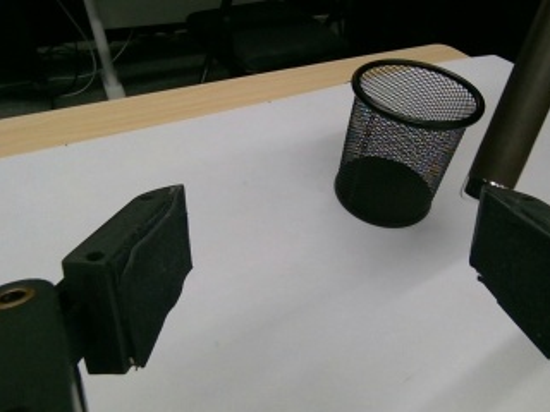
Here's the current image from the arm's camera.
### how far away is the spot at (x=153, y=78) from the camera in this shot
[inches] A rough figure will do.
67 in

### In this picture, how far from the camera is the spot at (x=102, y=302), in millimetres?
71 mm

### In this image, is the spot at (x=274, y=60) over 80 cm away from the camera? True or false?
true

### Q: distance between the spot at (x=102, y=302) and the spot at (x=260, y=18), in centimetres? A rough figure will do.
125 cm

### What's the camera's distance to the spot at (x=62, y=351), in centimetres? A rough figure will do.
6 cm

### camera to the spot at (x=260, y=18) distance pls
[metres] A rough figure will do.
1.16 m

